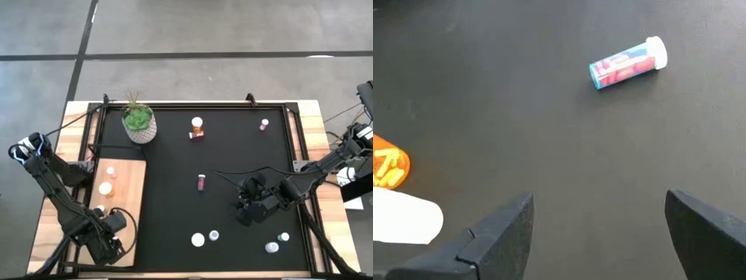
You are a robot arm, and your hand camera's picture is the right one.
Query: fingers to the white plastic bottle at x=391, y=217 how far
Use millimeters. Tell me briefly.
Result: The separation between the fingertips and the white plastic bottle at x=391, y=217 measures 149 mm.
